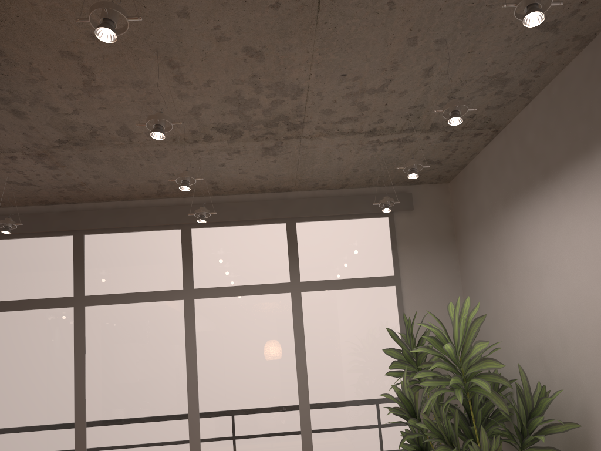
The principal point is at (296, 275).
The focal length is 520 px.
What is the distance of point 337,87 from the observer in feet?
10.5

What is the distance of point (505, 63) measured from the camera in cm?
306

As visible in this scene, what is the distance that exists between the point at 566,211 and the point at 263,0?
2.21 metres

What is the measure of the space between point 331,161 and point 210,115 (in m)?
1.31

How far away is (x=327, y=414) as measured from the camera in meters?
4.81

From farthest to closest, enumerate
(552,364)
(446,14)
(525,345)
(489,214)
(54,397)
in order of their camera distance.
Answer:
(54,397) → (489,214) → (525,345) → (552,364) → (446,14)

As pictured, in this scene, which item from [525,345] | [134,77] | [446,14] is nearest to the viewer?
[446,14]

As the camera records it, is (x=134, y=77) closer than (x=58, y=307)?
Yes

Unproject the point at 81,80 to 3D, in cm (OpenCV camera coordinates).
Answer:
(-121, -110, 291)

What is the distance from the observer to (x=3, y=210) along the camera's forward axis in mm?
4976

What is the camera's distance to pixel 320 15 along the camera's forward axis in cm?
251

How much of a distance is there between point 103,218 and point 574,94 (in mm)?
4009

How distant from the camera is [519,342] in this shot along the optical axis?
13.0 feet

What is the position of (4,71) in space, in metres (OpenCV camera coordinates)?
(-1.57, -1.09, 2.78)

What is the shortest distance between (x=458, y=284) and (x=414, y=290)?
17.6 inches

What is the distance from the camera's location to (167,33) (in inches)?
101

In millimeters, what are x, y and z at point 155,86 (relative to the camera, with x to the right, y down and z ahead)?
(-826, -1108, 3025)

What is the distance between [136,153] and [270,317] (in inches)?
75.4

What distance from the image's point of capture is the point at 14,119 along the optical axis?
3.30 metres

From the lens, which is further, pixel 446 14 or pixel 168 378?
pixel 168 378

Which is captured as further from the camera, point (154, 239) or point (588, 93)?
point (154, 239)

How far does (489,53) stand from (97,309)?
3866mm

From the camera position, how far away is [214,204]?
5.03 meters
